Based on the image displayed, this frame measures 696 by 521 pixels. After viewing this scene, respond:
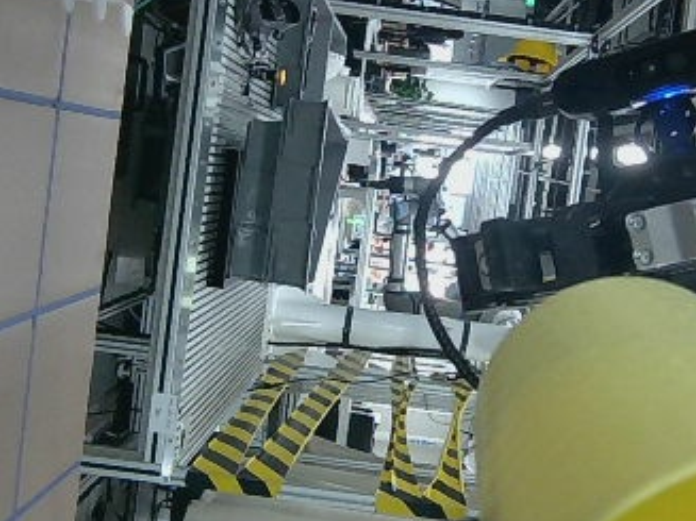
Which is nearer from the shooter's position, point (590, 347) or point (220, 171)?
point (590, 347)

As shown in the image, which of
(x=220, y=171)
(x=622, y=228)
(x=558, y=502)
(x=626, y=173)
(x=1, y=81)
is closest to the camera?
(x=558, y=502)

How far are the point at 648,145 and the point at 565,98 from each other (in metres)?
0.039

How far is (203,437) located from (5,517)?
1207mm

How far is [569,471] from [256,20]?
204.9 cm

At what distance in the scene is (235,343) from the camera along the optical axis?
2.647 meters

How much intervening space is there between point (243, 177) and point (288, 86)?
396 millimetres

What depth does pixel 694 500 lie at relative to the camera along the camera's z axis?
18.6 centimetres

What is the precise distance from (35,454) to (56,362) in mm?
112

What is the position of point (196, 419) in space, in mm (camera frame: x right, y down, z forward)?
(-340, 360, 2273)

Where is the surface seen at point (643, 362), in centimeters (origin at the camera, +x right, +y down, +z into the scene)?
(4.5, 1.6, 15.0)

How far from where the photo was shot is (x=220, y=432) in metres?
2.418

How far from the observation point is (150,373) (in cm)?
199.9

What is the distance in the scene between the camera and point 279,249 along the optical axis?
2.183 metres

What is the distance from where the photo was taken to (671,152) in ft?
1.229

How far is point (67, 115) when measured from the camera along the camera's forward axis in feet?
3.816

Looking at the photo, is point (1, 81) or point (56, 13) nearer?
point (1, 81)

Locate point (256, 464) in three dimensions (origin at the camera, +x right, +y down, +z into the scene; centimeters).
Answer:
(-20.3, 45.7, 224.6)

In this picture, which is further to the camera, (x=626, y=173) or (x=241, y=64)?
(x=241, y=64)

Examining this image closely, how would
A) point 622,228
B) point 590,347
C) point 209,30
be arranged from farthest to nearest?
1. point 209,30
2. point 622,228
3. point 590,347

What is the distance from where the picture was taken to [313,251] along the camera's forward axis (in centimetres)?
221.1

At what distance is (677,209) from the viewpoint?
1.067 feet
